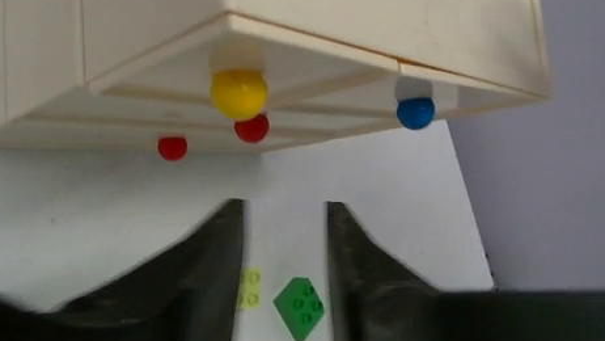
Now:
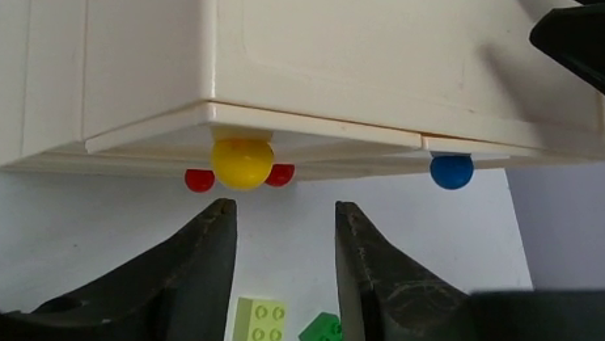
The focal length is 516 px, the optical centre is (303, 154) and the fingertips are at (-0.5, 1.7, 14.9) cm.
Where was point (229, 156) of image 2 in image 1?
[229, 85]
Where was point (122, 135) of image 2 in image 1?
[133, 68]
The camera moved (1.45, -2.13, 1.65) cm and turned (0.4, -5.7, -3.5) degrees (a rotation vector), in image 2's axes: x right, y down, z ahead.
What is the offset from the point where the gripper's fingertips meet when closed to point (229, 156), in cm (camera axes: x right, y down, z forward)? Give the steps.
Same point in image 1: (229, 85)
Lens distortion: small
Corrected for the turn = (229, 85) rotated by (-0.4, 5.7, 3.5) degrees = (285, 86)
Disparity in y = 86 - 156 = -70 px
Pixels from centre = 86 - 154 = -68 px
Depth = (focal length · move down - pixels from centre · move ahead) / disparity = (516 · (-2.13) - (-68) · 1.65) / (-70) = (-1099.08 - (-112.2)) / (-70) = -986.88 / (-70) = 14.1 cm
Right of the camera = (x - centre x) · depth / focal length = (229 - 303) · 14.1 / 516 = -2.0 cm
Down from the camera = (y - centre y) · depth / focal length = (156 - 154) · 14.1 / 516 = 0.1 cm
Offset = (right, down, depth) - fingertips = (-2.0, 0.1, 14.1) - (-0.5, 1.7, 14.9) = (-1.5, -1.6, -0.8) cm
Between the fingers? maybe
